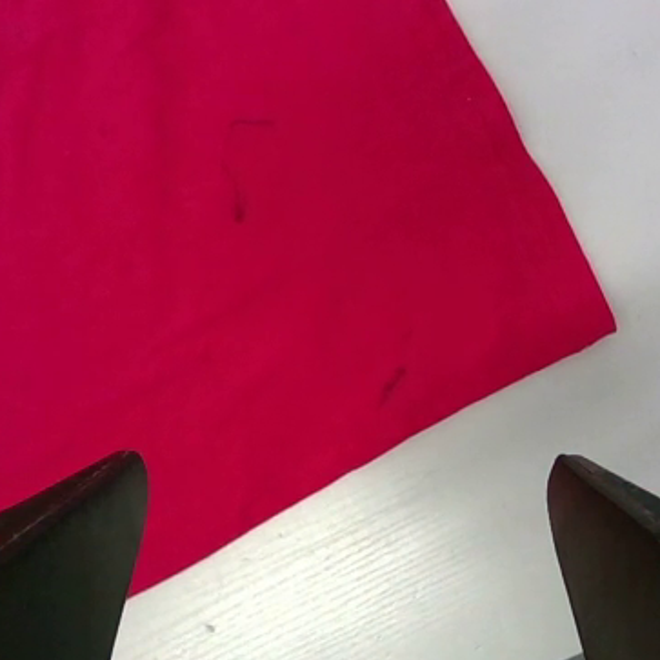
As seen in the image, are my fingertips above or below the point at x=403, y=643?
Above.
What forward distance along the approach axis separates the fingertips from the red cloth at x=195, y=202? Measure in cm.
About 21.6cm.
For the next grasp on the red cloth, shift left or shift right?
Left.
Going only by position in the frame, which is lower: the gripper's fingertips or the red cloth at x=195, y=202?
The gripper's fingertips.
